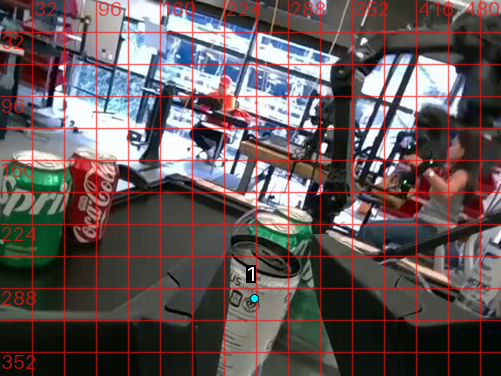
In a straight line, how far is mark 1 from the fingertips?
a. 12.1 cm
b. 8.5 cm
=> a.
